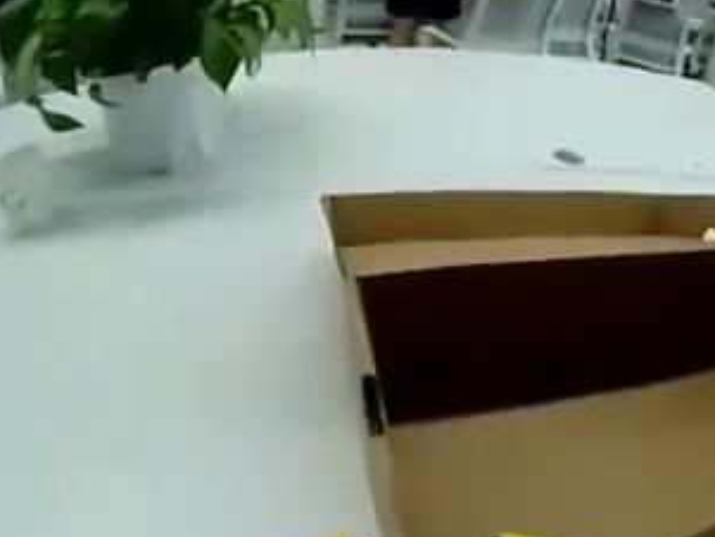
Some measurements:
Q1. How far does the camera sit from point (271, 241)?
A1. About 42.2 cm.

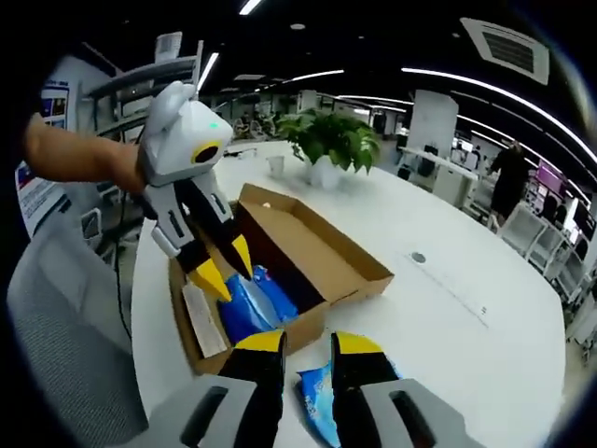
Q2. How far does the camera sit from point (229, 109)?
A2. About 495.1 cm.

